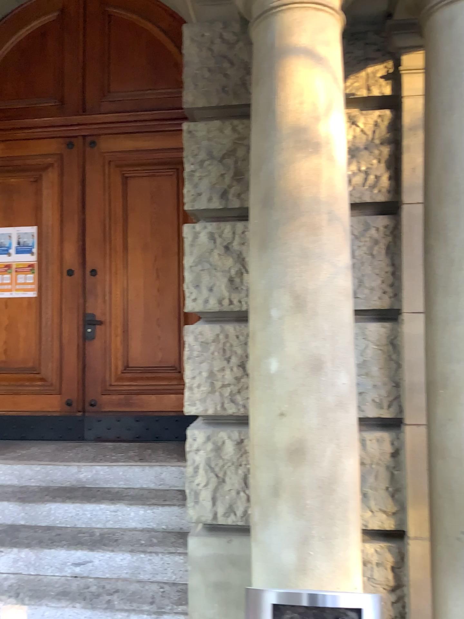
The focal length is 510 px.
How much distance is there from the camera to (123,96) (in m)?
4.38

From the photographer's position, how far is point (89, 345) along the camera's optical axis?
170 inches

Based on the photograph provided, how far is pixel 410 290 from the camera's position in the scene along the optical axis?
237 cm

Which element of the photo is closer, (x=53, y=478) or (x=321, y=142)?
(x=321, y=142)

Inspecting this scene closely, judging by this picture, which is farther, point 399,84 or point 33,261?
point 33,261

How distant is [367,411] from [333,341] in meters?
0.74

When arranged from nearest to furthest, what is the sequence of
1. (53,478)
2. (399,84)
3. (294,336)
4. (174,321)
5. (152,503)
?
(294,336) < (399,84) < (152,503) < (53,478) < (174,321)

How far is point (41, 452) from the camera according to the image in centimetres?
391

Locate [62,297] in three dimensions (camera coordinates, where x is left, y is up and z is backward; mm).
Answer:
(1434, 45, -4371)

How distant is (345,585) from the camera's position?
181 centimetres

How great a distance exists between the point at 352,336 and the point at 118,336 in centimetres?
241

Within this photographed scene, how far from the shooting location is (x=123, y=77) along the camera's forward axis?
4.40 m

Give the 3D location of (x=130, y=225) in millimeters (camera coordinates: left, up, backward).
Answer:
(850, 658, -4332)

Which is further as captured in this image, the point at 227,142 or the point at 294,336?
the point at 227,142

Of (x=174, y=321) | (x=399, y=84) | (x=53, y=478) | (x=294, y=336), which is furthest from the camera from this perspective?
(x=174, y=321)

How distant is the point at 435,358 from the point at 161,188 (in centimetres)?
302

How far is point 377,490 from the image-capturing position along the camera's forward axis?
7.82ft

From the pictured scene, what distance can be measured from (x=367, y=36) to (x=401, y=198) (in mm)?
813

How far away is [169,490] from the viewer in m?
3.37

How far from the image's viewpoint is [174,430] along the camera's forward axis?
413 cm

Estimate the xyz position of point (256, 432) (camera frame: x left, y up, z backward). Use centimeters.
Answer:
(-9, -48, -188)

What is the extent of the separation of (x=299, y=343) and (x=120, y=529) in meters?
2.02

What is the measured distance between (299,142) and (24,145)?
3.41 meters
